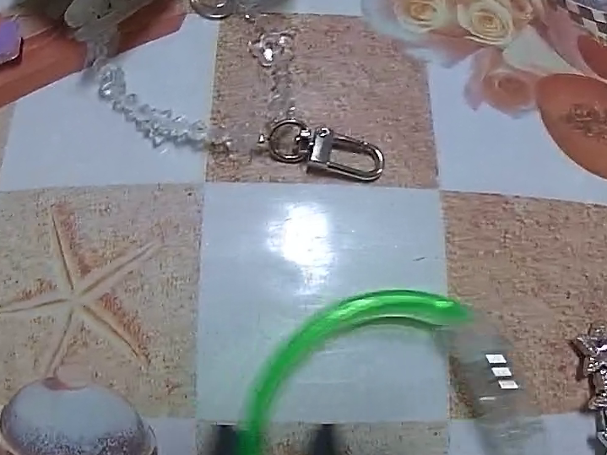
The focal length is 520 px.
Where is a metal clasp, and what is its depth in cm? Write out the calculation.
Position in the image: (292, 143)
Edges: (265, 135), (384, 166)
Apparent size = √((384 - 265)² + (166 - 135)²) = 123 px
Actual size ≈ 3.5 cm
Depth = focal length × actual size / apparent size = 520 × 3.5 / 123 = 14.8 cm
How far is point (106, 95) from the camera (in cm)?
14.7
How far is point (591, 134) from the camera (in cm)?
14.5
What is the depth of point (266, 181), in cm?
14.1
